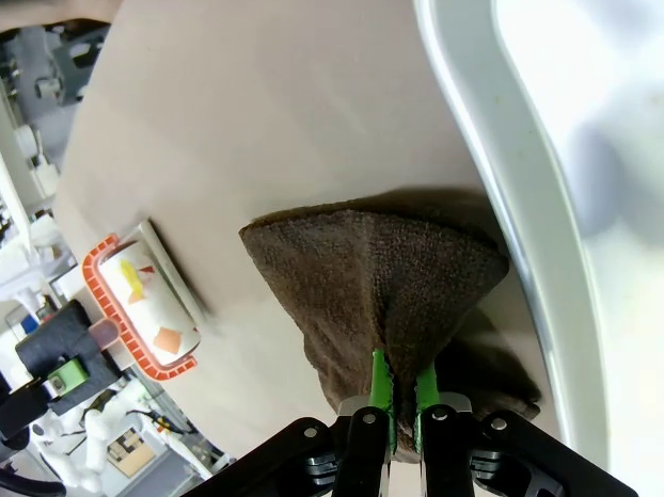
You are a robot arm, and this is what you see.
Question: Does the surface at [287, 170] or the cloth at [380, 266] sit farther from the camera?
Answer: surface at [287, 170]

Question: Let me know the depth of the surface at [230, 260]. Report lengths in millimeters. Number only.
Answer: 261

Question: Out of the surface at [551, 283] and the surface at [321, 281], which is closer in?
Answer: surface at [551, 283]

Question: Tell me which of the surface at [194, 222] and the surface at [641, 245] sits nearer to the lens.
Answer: surface at [641, 245]

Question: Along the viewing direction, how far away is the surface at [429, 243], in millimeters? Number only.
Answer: 132

